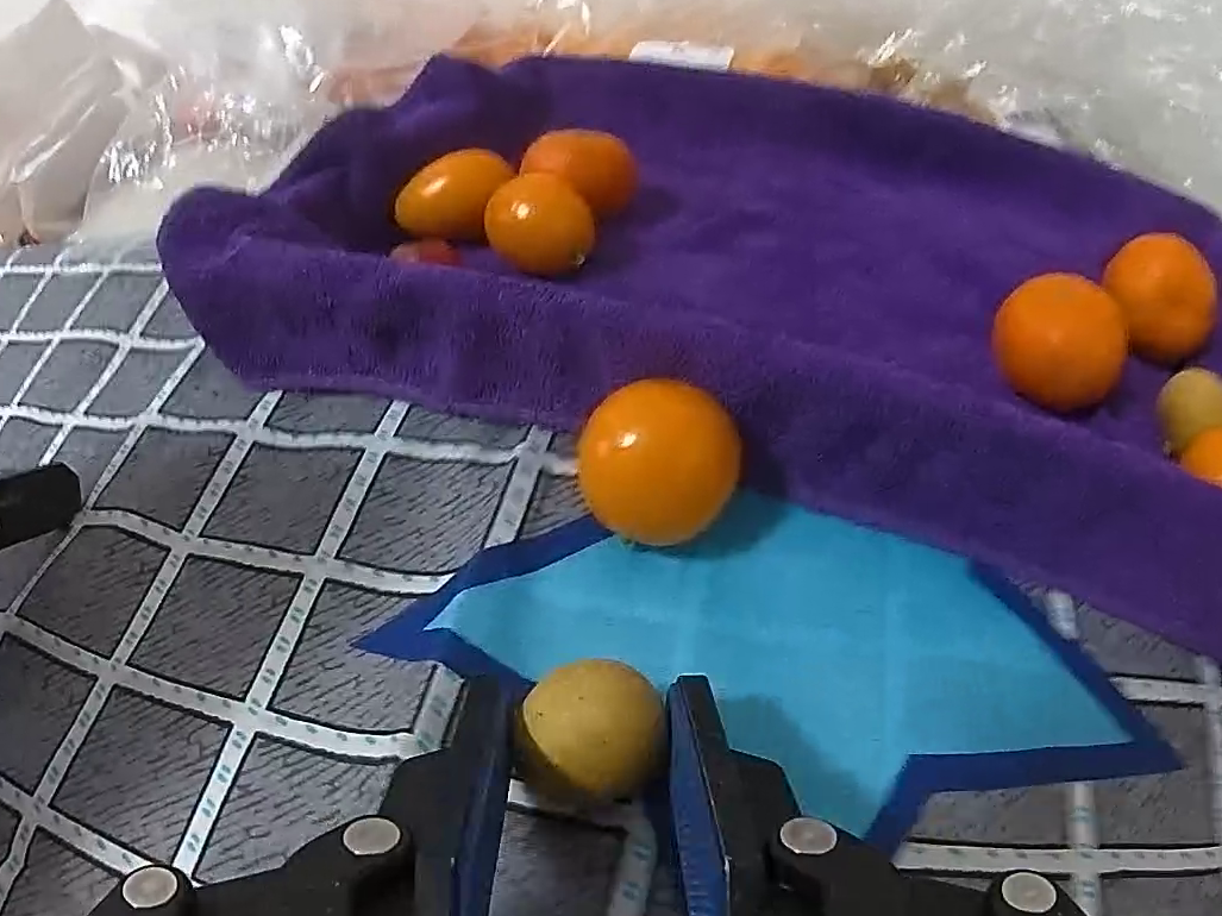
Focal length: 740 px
depth relative to the camera, the purple towel near 815,257 vs the orange fruit near 657,456: farther or closer?

farther

Relative to the purple towel near 815,257, is the small yellow fruit near 590,734 on the left or the right in the image?

left

Hey, can you tell me if the orange fruit near 657,456 is narrower than 0.015 metres? Reply YES or NO.

NO

How does the small yellow fruit near 590,734 compare with the purple towel near 815,257 in distance from the camera? Answer farther or closer.

closer

To bring the orange fruit near 657,456 over to the purple towel near 815,257, does the robot need to move it down or up in the image?

up

